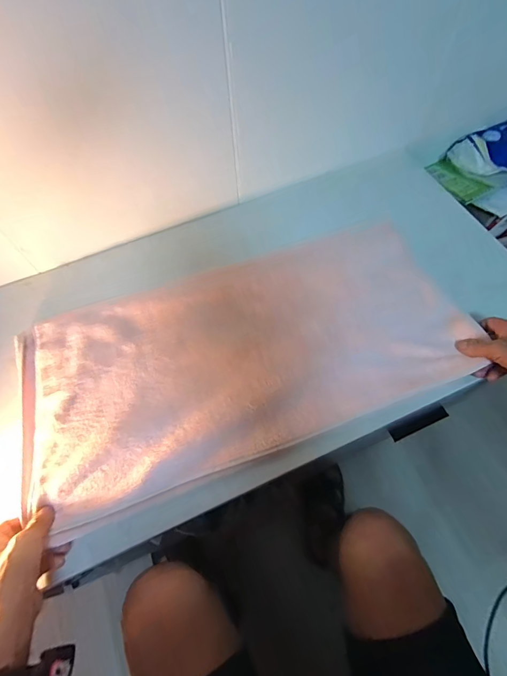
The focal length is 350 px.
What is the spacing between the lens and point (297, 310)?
1.869ft

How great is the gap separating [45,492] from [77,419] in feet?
0.314

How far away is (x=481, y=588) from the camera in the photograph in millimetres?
789

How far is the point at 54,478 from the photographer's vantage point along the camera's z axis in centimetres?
45.6

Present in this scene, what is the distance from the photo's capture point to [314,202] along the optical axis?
82.1 centimetres

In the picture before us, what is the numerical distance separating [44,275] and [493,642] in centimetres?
116.9

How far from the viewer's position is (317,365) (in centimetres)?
53.5

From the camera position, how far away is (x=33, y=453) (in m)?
0.475

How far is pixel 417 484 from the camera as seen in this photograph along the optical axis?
879 mm

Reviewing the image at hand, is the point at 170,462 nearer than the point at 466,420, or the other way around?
the point at 170,462

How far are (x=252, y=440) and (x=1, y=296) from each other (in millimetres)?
490

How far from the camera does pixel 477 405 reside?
0.903 m

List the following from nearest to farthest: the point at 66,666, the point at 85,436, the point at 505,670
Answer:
the point at 66,666 → the point at 85,436 → the point at 505,670

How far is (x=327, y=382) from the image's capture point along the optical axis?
527 millimetres

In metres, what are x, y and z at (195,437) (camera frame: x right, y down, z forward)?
(-0.077, 0.133, 0.470)

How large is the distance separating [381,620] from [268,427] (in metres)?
0.242

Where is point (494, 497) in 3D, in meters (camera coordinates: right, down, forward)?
(0.581, 0.384, 0.848)

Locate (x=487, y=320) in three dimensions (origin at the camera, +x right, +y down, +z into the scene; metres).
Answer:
(0.353, -0.026, 0.532)

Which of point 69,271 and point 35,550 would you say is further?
point 69,271

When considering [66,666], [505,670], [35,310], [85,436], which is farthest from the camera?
[505,670]

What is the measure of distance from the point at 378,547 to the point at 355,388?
20.3 centimetres

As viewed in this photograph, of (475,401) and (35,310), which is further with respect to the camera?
(475,401)

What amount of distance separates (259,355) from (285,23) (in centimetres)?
81.7
